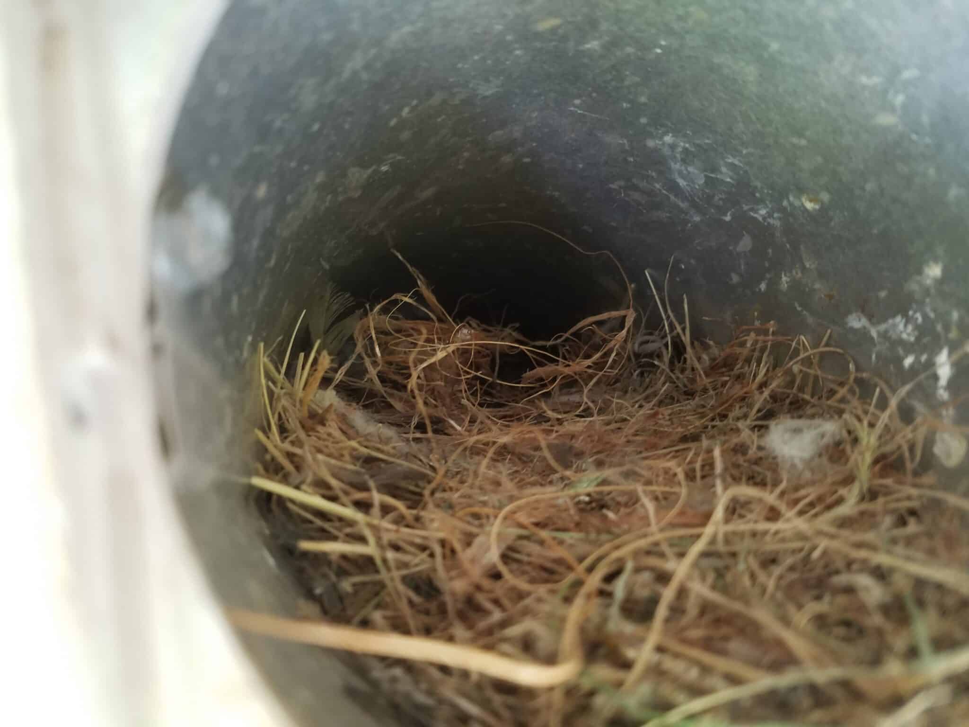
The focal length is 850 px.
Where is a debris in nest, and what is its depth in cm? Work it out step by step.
Position in the image: (800, 439)
Endpoints: (766, 446), (842, 431)
Span in the image = √((842 - 766)² + (446 - 431)²) = 77 px
Actual span ≈ 1.6 cm
Depth = focal length × actual span / span in the image = 850 × 1.6 / 77 = 17.7 cm
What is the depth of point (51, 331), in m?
0.111
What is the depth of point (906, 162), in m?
0.154
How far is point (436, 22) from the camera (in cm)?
15.9
